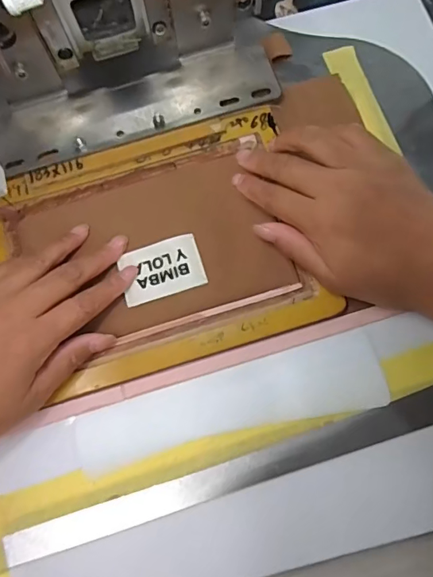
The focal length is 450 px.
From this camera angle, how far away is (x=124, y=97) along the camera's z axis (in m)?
0.371

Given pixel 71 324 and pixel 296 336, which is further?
pixel 296 336

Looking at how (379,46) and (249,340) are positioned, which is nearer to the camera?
(249,340)

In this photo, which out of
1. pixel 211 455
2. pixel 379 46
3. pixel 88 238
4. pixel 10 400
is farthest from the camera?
pixel 379 46

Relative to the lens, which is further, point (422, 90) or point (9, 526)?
point (422, 90)

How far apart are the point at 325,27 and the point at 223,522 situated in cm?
38.0

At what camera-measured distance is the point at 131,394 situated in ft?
0.977

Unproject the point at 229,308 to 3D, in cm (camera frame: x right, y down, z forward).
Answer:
(0.9, 1.4, 30.3)

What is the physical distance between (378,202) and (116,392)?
8.09 inches

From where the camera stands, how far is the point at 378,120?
13.51 inches

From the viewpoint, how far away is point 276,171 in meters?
0.295

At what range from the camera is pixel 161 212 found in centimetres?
33.0

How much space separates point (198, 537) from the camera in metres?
0.278

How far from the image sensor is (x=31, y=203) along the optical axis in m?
0.333

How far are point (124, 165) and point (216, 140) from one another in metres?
0.072

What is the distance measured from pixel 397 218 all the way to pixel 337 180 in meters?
0.042

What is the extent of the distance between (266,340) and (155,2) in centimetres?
24.1

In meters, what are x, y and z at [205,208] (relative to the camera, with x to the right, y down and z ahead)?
(-0.008, -0.059, 0.327)

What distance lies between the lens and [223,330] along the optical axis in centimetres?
29.8

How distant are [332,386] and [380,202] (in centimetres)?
12.4

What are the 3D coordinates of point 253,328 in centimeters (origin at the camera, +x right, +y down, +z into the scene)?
(2.5, 2.7, 29.9)

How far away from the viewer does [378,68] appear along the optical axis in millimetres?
356

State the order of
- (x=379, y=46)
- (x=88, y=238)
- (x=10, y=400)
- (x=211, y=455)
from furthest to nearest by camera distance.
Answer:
(x=379, y=46)
(x=88, y=238)
(x=211, y=455)
(x=10, y=400)
